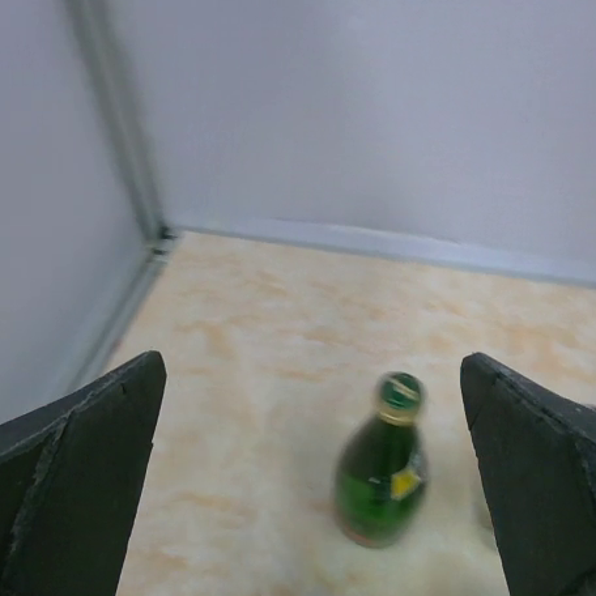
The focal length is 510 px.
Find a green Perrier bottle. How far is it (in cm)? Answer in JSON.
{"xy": [379, 475], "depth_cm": 31.7}
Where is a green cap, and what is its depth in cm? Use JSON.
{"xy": [400, 396], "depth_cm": 28.1}
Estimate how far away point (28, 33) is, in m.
0.432
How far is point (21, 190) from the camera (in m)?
0.451
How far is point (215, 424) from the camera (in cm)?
47.6
